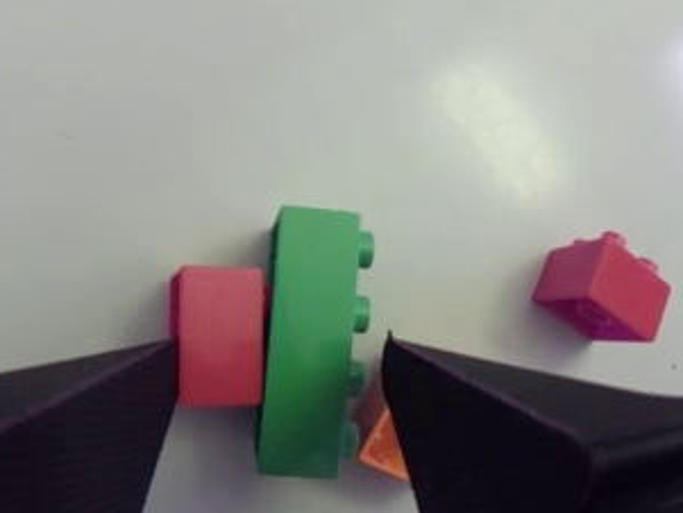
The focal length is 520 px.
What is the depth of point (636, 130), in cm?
16.3
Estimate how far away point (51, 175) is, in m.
0.147
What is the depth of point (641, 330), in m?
0.124
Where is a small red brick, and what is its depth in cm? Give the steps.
Pixel: (216, 332)
Edge pixels: (218, 266), (218, 407)
Size in pixels = 407 - 266 = 141 px
True size: about 3.5 cm
Depth = focal length * true size / size in pixels = 520 * 3.5 / 141 = 12.9 cm
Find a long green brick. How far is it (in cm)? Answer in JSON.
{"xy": [307, 368], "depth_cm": 12.5}
